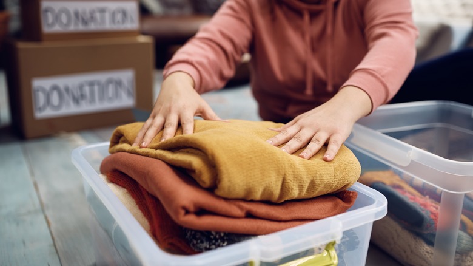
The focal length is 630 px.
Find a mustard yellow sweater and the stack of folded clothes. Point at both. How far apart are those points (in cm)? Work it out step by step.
Mustard yellow sweater: at (244, 161), depth ≈ 84.9 cm
Stack of folded clothes: at (225, 183), depth ≈ 82.6 cm
Difference across the image ≈ 3.6 cm
Depth difference = 84.9 - 82.6 = 2.3 cm
Distance = √(difference across the image² + depth difference²) = √(3.6² + 2.3²) = 4.3 cm
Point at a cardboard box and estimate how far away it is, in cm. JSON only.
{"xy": [78, 83], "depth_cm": 199.6}
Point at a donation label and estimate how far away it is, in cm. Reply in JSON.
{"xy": [82, 93], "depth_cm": 201.7}
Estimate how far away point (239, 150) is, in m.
0.86
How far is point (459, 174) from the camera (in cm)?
99.7
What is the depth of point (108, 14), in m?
2.04
